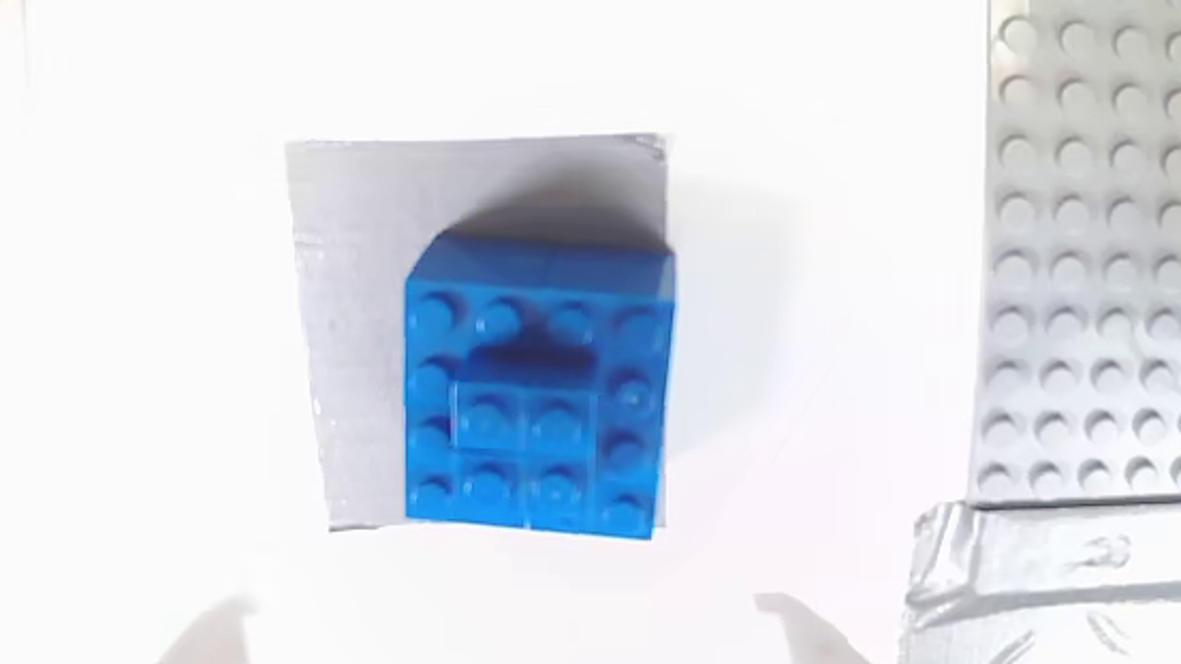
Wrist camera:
**What's the grasp width for the blue brick at pixel (532, 342)?**
3.2 centimeters

**How far from the camera would you say the blue brick at pixel (532, 342) is?**
14.0 centimeters

